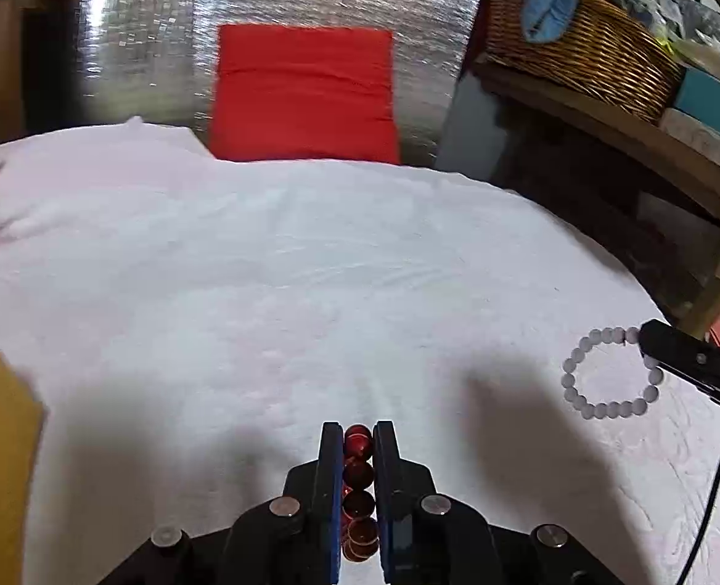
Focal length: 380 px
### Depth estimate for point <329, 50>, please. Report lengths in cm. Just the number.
73

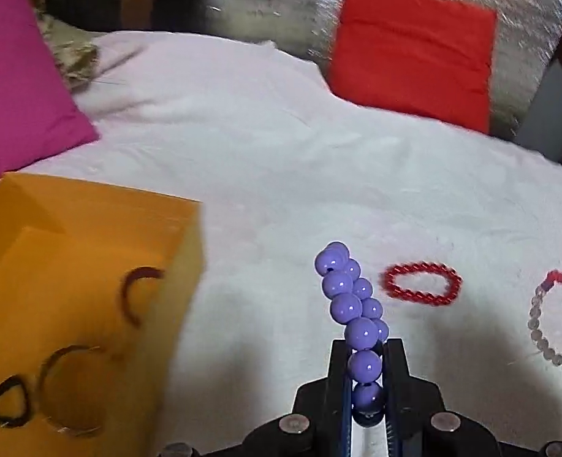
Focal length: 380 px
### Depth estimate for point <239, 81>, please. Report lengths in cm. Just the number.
58

